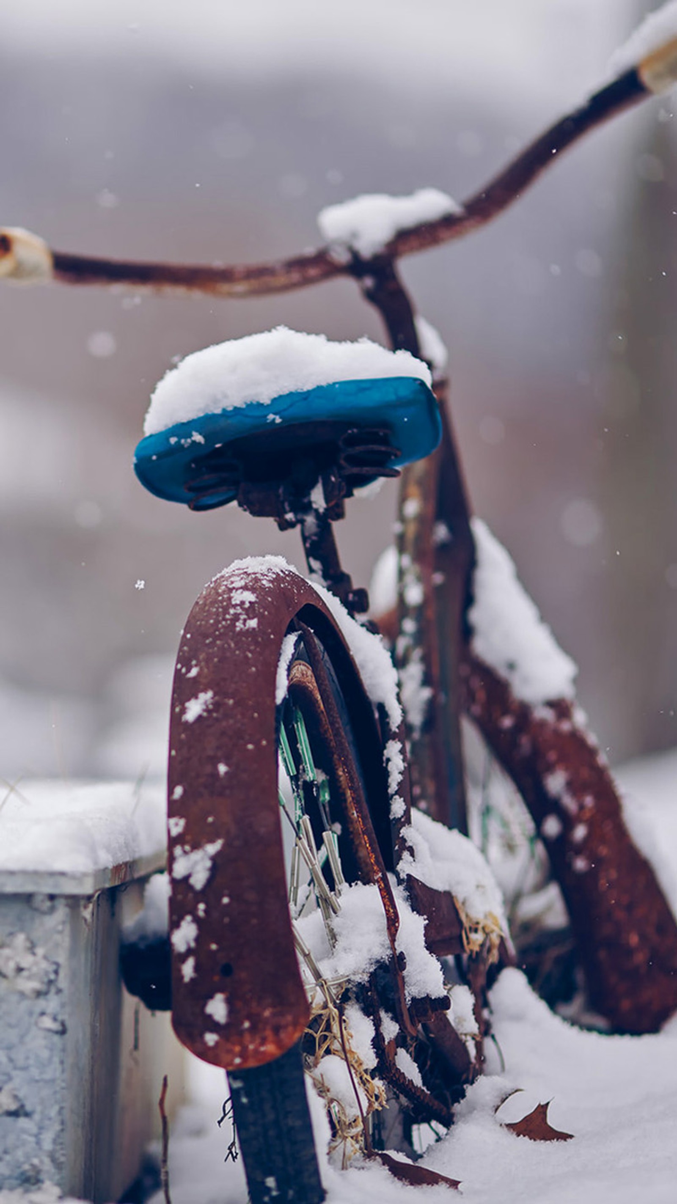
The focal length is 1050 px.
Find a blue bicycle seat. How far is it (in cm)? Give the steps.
Location: (293, 440)
Edge pixels: (136, 471), (437, 410)
Apparent span = √((437 - 136)² + (471 - 410)²) = 307 px
True span ≈ 25.8 cm
Depth = focal length × true span / apparent span = 1050 × 25.8 / 307 = 88.2 cm
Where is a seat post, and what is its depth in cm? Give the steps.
Location: (329, 558)
Edge pixels: (310, 500), (354, 614)
Apparent span = √((354 - 310)² + (614 - 500)²) = 122 px
True span ≈ 11.3 cm
Depth = focal length × true span / apparent span = 1050 × 11.3 / 122 = 97.3 cm
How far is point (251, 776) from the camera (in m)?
0.65
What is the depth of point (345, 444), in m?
0.88
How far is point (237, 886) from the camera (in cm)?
62.3
